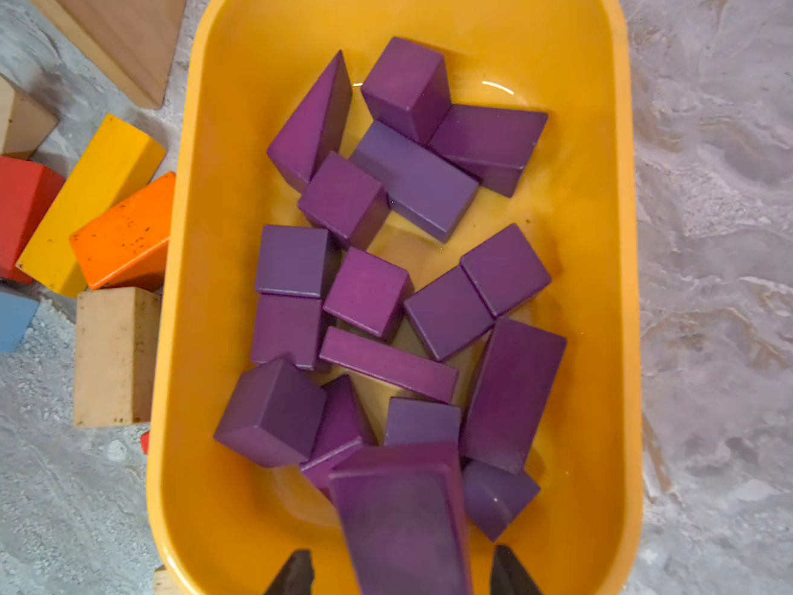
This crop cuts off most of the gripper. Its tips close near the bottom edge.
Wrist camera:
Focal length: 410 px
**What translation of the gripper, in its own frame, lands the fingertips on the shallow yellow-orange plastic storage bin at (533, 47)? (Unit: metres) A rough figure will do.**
0.06 m to the right / 0.12 m up / 0.16 m forward

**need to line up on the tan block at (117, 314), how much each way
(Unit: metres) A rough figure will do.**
0.13 m to the left / 0.02 m up

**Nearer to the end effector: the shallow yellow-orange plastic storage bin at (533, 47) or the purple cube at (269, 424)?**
the purple cube

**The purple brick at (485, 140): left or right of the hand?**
right

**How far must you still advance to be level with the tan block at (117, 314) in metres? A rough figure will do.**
0.11 m

